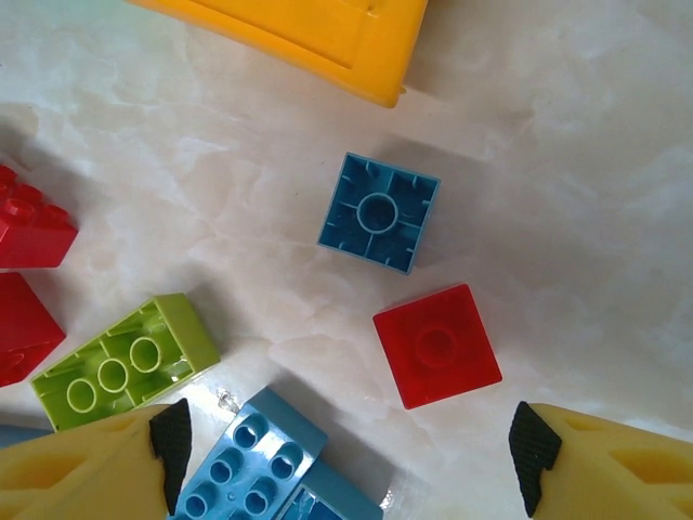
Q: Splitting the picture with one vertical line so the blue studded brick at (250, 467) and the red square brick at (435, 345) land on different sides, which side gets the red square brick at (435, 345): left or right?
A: Right.
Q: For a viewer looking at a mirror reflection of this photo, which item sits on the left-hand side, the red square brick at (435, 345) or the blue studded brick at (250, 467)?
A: The red square brick.
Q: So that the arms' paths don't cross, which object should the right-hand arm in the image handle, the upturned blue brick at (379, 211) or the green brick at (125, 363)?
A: The upturned blue brick.
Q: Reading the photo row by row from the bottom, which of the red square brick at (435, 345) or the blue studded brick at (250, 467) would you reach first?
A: The blue studded brick.
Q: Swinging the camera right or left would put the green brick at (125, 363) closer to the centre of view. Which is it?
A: Left.
